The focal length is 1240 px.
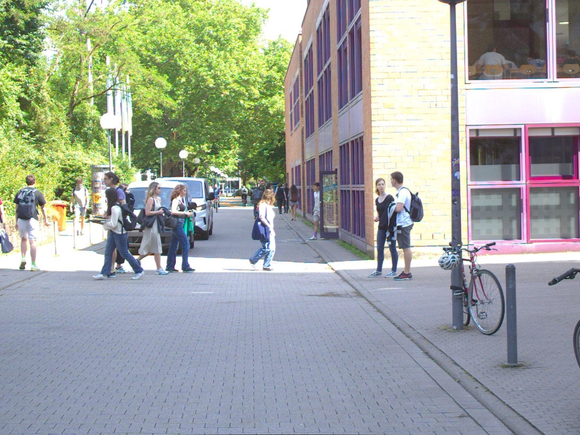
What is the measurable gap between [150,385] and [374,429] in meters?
2.48

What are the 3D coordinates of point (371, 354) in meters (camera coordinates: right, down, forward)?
(0.78, 1.30, 11.90)

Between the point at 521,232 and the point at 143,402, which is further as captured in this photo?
the point at 521,232

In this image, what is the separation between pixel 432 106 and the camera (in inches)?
1032

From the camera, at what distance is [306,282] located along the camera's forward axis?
69.5 ft

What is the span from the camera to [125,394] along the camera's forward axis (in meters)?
9.52

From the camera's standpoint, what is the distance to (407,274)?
21.7 meters

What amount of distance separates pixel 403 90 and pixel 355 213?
902 centimetres

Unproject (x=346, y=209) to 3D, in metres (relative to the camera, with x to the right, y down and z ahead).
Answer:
(1.74, -0.24, 38.04)

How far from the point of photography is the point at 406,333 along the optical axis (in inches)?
532

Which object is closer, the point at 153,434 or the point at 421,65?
the point at 153,434

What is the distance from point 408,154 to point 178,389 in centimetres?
1704

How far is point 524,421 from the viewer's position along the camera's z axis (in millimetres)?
8243

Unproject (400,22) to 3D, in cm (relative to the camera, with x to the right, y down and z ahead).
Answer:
(231, -408, 2616)

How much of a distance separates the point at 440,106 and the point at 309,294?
28.4 feet

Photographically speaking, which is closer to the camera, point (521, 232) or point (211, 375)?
point (211, 375)

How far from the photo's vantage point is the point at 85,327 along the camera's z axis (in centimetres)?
1422

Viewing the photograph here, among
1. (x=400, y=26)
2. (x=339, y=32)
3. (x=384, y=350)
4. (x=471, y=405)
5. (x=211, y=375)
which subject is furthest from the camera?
(x=339, y=32)

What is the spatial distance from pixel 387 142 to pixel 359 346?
14116mm

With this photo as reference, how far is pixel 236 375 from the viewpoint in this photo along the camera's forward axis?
34.3ft

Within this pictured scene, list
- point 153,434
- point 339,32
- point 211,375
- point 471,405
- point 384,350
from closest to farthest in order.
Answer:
point 153,434 < point 471,405 < point 211,375 < point 384,350 < point 339,32

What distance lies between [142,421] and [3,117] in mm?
18347

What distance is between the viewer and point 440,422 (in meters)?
8.36
